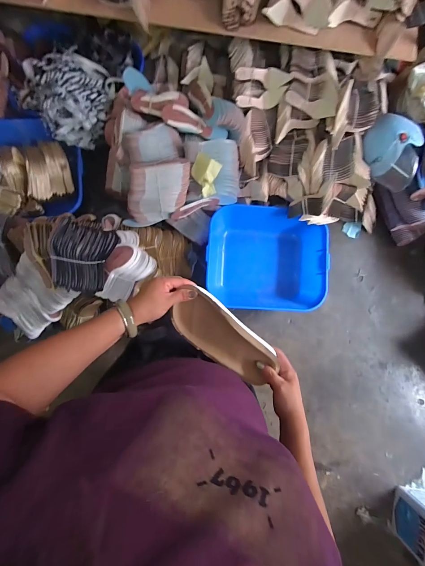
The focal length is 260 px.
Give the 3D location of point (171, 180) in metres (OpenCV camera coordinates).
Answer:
(-0.173, -0.432, 1.109)

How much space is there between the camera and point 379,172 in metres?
1.260

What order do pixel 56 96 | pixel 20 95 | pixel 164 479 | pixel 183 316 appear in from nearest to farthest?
pixel 164 479 → pixel 183 316 → pixel 56 96 → pixel 20 95

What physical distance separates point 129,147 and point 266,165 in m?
0.650

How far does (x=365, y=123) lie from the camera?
3.891 feet

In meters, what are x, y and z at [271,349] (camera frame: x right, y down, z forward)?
(0.117, 0.133, 0.520)

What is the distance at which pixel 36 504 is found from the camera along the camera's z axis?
0.160 meters

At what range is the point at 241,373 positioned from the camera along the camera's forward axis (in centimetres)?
51.6

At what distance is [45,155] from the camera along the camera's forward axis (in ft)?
4.171

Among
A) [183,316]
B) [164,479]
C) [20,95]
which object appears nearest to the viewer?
[164,479]

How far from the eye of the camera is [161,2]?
3.730ft

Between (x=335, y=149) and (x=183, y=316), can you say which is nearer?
(x=183, y=316)

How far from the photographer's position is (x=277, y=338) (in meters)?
1.419

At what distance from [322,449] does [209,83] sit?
202.8cm

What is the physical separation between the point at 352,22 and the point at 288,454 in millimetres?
1619

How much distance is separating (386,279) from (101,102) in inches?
69.20

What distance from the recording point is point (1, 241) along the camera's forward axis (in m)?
1.028

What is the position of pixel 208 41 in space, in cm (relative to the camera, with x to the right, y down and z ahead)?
(-2.1, -131.5, 143.0)

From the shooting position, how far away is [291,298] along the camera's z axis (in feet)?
4.697

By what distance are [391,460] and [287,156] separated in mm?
1657

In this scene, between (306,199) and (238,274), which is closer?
(306,199)

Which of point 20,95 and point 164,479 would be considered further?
point 20,95

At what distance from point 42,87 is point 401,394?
238.4 cm
